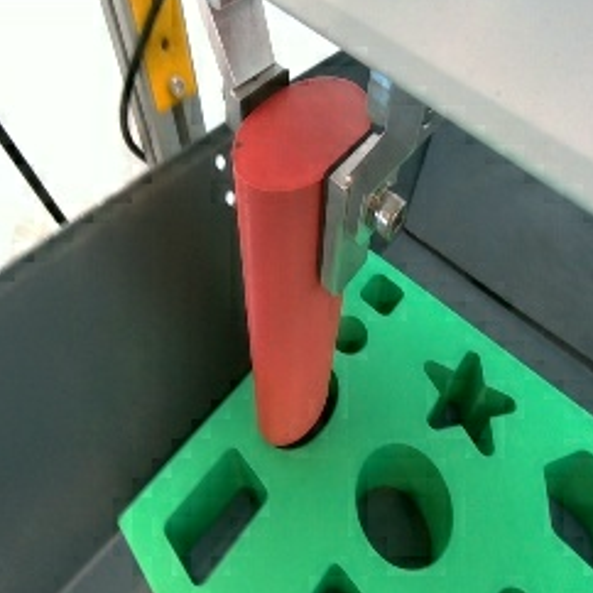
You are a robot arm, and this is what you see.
Query: How much more depth does the surface at x=513, y=376 have than the surface at x=275, y=99?
Result: around 0.119 metres
Query: What's the distance to the surface at x=160, y=481 from the camera position?
Result: around 0.220 metres
Query: Does the surface at x=393, y=251 or the surface at x=131, y=131 sit farther from the camera?
Result: the surface at x=393, y=251
Query: Does the gap between the lens and the surface at x=167, y=591 exceed 0.09 metres? Answer yes or no.
Result: yes
Query: Can you tell how far the surface at x=60, y=185 is from the camera?
Result: around 0.281 metres
